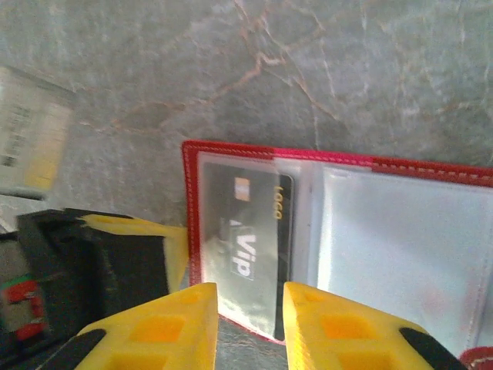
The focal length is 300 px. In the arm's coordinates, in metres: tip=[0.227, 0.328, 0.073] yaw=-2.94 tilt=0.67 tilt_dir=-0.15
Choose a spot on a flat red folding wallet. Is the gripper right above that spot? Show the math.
Flat red folding wallet: pixel (255, 151)
Going straight down, the gripper lands at: (314, 244)
Offset right in the image ≈ -0.033 m
Offset up in the image ≈ 0.036 m
Image right, in the arm's axes = (cos(yaw), sin(yaw)) = (cos(-2.94), sin(-2.94)) = (-0.980, -0.200)
Image up, in the arm's axes = (-sin(yaw), cos(yaw)) = (0.200, -0.980)
Move = offset right × image right + offset up × image up = -0.033 × (-0.980, -0.200) + 0.036 × (0.200, -0.980) = (0.040, -0.029) m
Goal = tip + move = (0.227, 0.328) + (0.040, -0.029) = (0.267, 0.299) m
Length of the move = √(0.040² + (-0.029)²) = 0.049 m
Lined up (within 0.02 m)? 0.049 ≥ 0.02, so no
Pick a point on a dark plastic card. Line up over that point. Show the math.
Dark plastic card: pixel (250, 239)
Going straight down, the gripper lands at: (314, 244)
Offset right in the image ≈ -0.033 m
Offset up in the image ≈ -0.008 m
Image right, in the arm's axes = (cos(yaw), sin(yaw)) = (cos(-2.94), sin(-2.94)) = (-0.980, -0.200)
Image up, in the arm's axes = (-sin(yaw), cos(yaw)) = (0.200, -0.980)
Move = offset right × image right + offset up × image up = -0.033 × (-0.980, -0.200) + (-0.008) × (0.200, -0.980) = (0.031, 0.014) m
Goal = tip + move = (0.227, 0.328) + (0.031, 0.014) = (0.258, 0.342) m
Length of the move = √(0.031² + 0.014²) = 0.034 m
Already lined up (within 0.02 m)? 0.034 ≥ 0.02, so no
